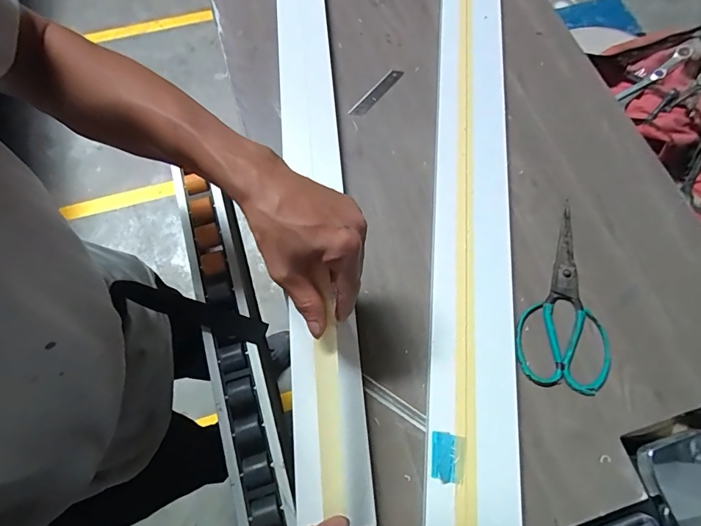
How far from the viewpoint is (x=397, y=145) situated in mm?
535

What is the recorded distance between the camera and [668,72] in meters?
0.84

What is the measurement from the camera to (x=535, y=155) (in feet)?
1.74

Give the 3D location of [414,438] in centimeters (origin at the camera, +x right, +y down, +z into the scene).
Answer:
(6.2, 17.0, 40.8)

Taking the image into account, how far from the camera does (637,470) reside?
1.305ft

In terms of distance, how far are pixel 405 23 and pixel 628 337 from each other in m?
0.52

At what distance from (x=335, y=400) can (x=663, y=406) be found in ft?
1.11

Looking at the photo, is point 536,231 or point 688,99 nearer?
point 536,231

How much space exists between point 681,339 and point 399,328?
304mm

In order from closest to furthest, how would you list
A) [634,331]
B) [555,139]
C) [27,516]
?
[27,516] → [634,331] → [555,139]

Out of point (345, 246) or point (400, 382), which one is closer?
point (345, 246)

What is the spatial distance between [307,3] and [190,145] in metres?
0.43

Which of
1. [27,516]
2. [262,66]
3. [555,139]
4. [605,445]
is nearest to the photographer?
[27,516]

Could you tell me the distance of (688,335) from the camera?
1.486 feet

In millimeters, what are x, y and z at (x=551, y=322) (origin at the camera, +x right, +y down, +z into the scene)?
(215, 63, 449)

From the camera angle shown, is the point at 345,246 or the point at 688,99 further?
the point at 688,99

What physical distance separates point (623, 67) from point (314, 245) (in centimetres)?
87.1

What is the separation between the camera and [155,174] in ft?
5.24

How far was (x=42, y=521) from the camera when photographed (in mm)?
368

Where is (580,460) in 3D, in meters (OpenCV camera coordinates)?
(0.222, 0.191, 0.406)

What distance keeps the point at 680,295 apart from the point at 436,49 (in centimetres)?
43.9

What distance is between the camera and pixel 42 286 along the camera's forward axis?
0.29m

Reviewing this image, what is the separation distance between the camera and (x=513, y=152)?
53.9 centimetres
